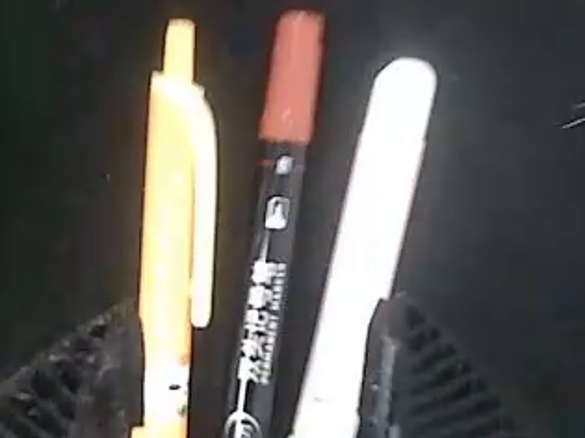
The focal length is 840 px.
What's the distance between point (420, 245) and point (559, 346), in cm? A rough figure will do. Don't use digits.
four centimetres

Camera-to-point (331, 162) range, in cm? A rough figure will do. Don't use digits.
seventeen centimetres

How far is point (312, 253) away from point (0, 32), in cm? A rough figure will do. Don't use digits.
eight centimetres

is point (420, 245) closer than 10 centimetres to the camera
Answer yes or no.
no

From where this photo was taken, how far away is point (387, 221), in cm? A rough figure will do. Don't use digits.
seventeen centimetres

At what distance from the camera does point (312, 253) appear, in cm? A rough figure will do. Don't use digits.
seventeen centimetres

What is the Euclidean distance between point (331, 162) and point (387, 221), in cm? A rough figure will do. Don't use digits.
two centimetres

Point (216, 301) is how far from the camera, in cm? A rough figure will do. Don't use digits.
seventeen centimetres

